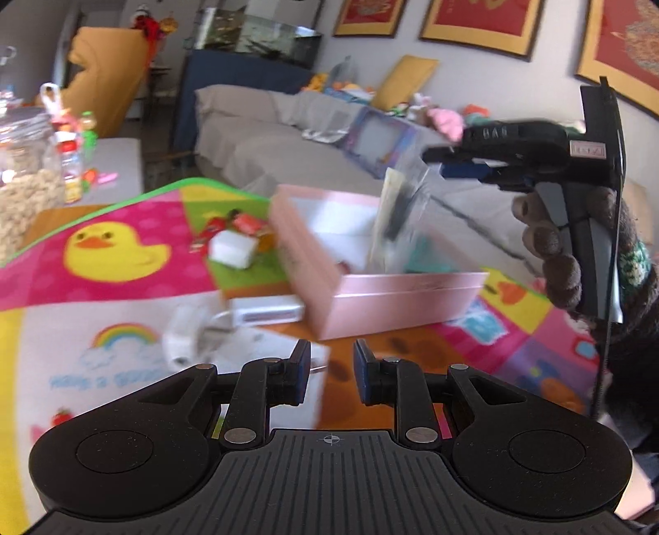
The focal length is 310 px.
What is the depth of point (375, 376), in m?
0.102
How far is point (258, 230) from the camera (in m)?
0.344
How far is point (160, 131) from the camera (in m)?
2.509
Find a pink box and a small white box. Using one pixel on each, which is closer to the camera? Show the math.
Pink box: pixel (337, 219), depth ≈ 43.1 cm
Small white box: pixel (230, 247), depth ≈ 30.9 cm
Depths: 30.9 < 43.1
Closer to the camera: small white box
